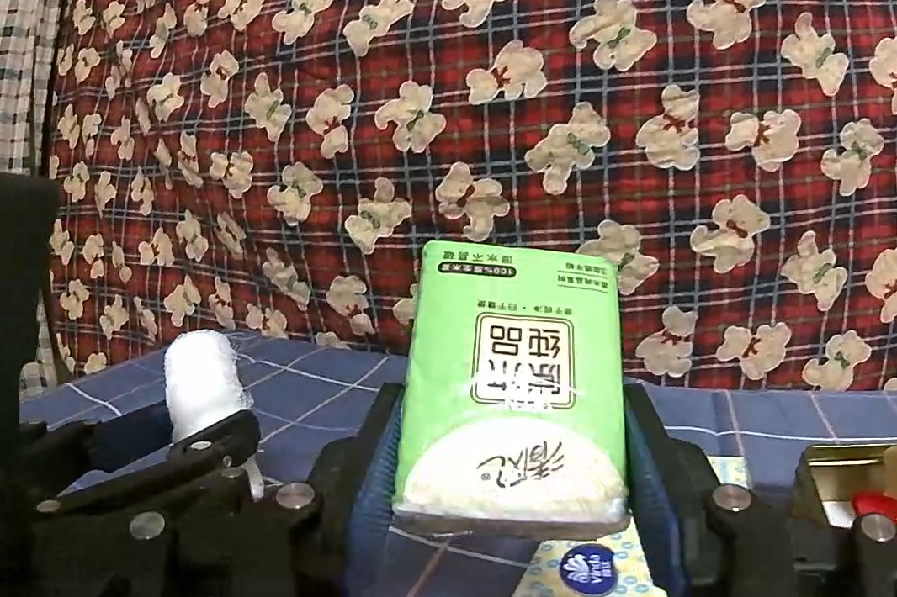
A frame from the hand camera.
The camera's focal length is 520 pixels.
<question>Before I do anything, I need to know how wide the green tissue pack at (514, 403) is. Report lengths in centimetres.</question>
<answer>4.6 centimetres</answer>
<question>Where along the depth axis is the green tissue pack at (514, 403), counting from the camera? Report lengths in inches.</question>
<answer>4.1 inches</answer>
